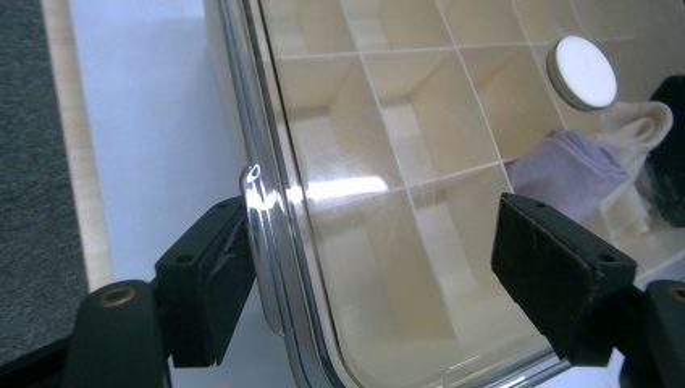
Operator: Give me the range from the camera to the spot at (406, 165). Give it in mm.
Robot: 207 mm
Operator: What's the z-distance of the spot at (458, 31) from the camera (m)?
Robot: 0.245 m
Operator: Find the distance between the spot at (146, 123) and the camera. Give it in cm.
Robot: 16.4 cm
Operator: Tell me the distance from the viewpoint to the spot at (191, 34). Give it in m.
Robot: 0.181 m
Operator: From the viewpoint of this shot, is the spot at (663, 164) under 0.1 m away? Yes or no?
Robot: no
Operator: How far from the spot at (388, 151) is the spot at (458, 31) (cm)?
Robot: 14.6 cm
